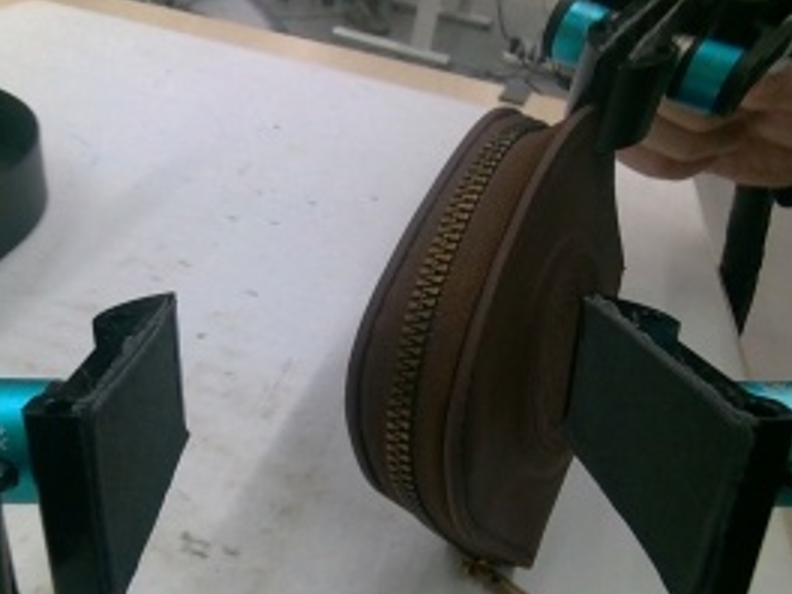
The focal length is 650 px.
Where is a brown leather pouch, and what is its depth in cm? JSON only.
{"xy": [511, 250], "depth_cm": 12.7}
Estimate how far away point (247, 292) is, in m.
0.256
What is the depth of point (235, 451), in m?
0.195
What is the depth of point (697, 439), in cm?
7.7
